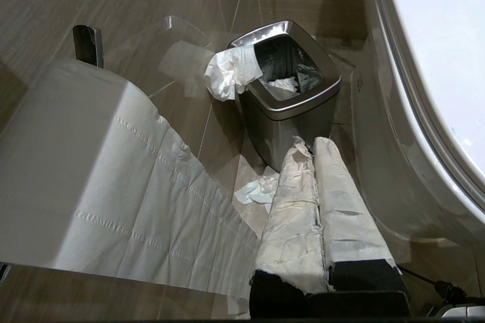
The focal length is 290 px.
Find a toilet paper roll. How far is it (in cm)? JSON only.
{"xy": [80, 179], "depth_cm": 13.8}
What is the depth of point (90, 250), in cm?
14.1
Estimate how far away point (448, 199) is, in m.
0.343
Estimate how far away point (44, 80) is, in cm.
14.6
